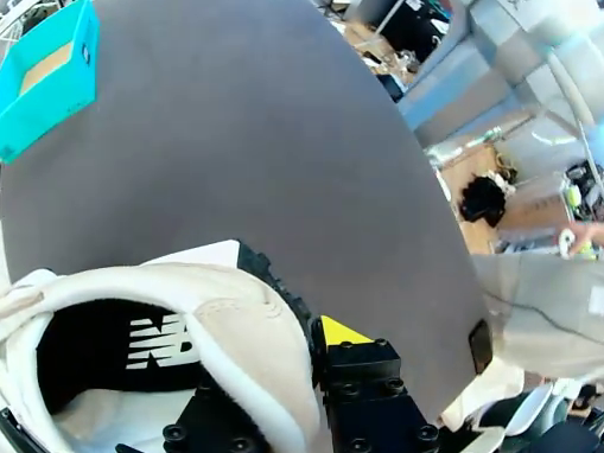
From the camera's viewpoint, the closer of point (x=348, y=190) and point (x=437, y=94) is point (x=348, y=190).
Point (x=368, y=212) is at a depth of 0.456 m.
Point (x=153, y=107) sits 0.381 m from the camera.
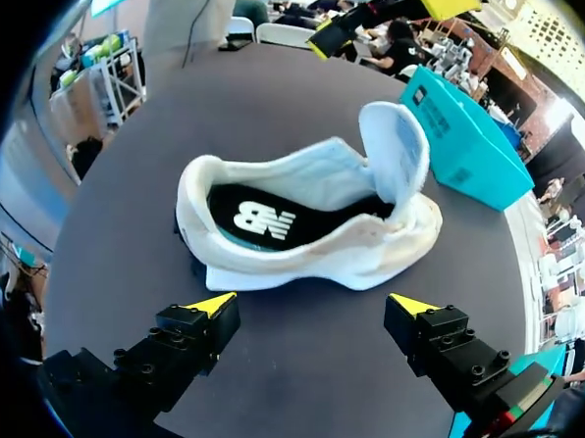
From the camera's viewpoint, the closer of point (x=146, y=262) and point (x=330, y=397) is point (x=330, y=397).
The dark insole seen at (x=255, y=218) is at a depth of 0.157 m.
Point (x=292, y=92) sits 0.386 m from the camera.
